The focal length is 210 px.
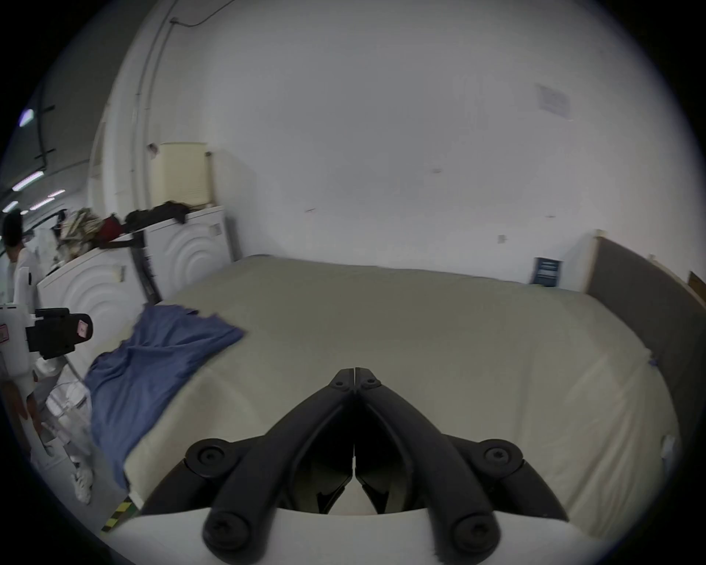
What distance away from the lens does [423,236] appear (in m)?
0.935

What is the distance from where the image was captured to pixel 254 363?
42.7 centimetres

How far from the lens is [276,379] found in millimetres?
389

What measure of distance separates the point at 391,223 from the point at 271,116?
0.949 metres

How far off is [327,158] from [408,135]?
0.411 metres

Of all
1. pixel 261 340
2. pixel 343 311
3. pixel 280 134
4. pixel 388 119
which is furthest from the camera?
pixel 280 134

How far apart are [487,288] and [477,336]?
371 millimetres

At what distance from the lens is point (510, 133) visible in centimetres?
60.0

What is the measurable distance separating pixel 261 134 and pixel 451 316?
1.358 metres

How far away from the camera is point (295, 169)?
1001mm

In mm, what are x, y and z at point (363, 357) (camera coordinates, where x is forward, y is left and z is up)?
(454, -23, -169)

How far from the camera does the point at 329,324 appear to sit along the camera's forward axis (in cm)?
57.3

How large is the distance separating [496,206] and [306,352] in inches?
37.95

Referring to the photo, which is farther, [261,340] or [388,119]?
[388,119]

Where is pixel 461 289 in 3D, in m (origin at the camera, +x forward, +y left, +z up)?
(0.767, -0.434, -0.025)

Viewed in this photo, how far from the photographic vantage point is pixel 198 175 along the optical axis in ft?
3.405

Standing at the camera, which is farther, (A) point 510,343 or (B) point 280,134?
(B) point 280,134

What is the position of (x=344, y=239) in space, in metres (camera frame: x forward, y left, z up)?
(1.073, 0.044, 0.227)

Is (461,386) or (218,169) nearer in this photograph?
(461,386)

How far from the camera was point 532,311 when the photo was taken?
572 mm

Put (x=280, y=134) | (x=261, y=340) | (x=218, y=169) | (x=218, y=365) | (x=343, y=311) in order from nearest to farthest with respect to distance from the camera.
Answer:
(x=218, y=365) < (x=261, y=340) < (x=343, y=311) < (x=280, y=134) < (x=218, y=169)

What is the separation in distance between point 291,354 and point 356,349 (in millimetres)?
154

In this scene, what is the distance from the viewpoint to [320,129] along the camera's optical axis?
0.872m
